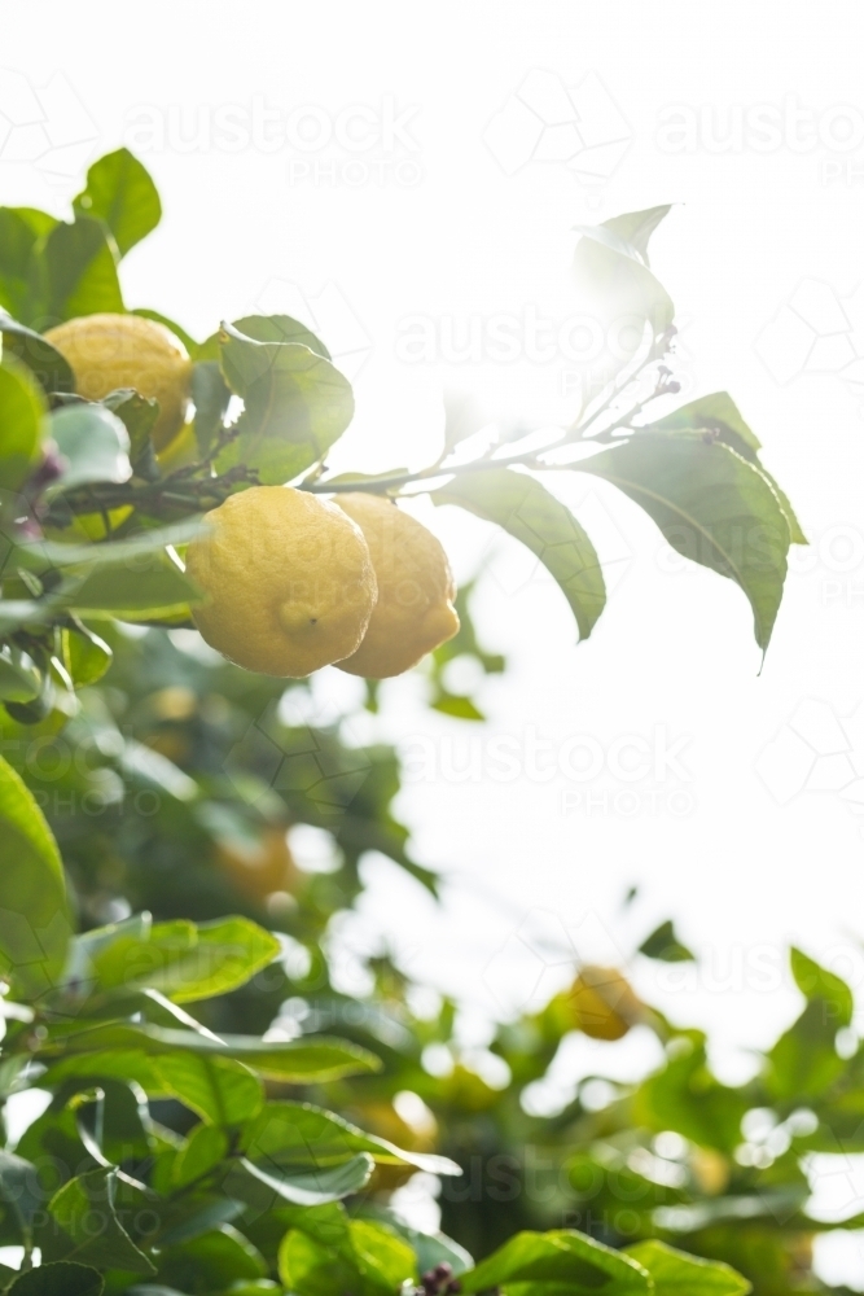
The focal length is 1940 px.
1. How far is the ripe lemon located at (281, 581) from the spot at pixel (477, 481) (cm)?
About 9.8 centimetres apart.
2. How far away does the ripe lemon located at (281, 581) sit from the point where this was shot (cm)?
It's 60.5 centimetres away.
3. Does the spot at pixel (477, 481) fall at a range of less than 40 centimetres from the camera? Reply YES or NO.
NO
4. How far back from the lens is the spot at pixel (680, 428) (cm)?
The camera is 66.3 centimetres from the spot at pixel (680, 428).
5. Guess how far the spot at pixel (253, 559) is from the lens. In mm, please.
Looks like 603 millimetres.
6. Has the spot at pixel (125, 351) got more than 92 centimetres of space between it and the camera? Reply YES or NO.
NO
